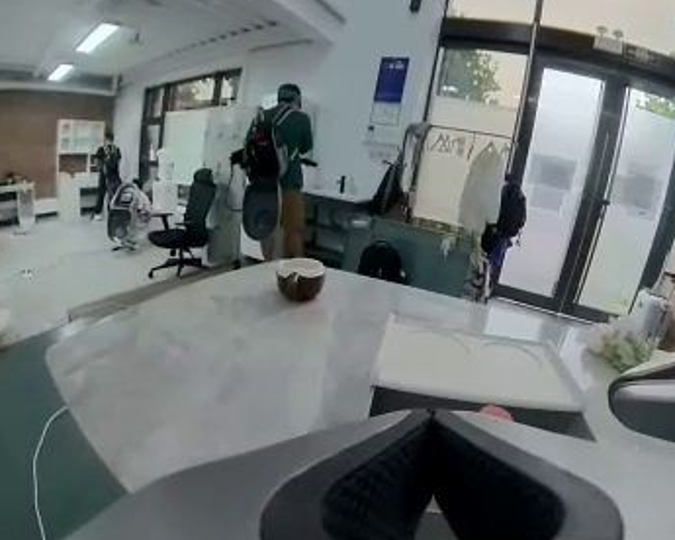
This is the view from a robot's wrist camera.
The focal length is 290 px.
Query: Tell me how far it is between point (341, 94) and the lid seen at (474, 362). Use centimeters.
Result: 313.2 cm
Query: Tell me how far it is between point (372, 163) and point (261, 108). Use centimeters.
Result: 129.2 cm
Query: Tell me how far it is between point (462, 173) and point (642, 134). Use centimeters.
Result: 178.0 cm
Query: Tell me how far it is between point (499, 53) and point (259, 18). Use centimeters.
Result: 265.6 cm
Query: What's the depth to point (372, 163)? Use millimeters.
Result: 2778 mm
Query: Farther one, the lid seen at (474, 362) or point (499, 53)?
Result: point (499, 53)
